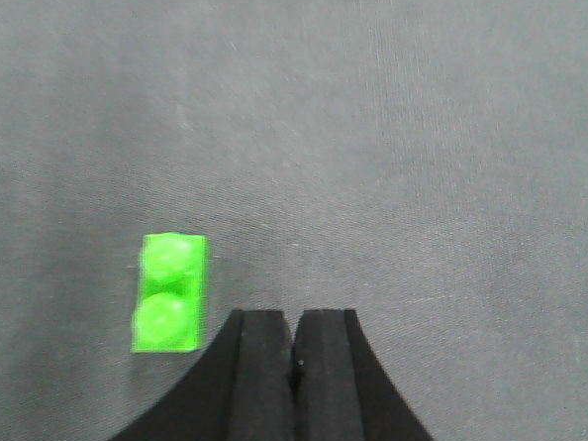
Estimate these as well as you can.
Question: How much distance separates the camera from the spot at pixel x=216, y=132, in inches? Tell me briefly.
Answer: The spot at pixel x=216, y=132 appears at a camera distance of 12.6 inches.

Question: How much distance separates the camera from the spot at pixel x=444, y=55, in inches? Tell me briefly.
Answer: The spot at pixel x=444, y=55 appears at a camera distance of 13.6 inches.

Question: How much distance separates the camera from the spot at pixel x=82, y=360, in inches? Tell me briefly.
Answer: The spot at pixel x=82, y=360 appears at a camera distance of 11.1 inches.

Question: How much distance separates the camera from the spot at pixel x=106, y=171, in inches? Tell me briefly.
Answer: The spot at pixel x=106, y=171 appears at a camera distance of 12.1 inches.

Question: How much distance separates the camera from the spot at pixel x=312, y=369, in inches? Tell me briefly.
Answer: The spot at pixel x=312, y=369 appears at a camera distance of 3.6 inches.

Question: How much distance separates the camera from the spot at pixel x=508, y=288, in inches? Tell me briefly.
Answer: The spot at pixel x=508, y=288 appears at a camera distance of 12.2 inches.

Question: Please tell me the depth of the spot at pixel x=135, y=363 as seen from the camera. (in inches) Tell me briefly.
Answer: The spot at pixel x=135, y=363 appears at a camera distance of 11.2 inches.

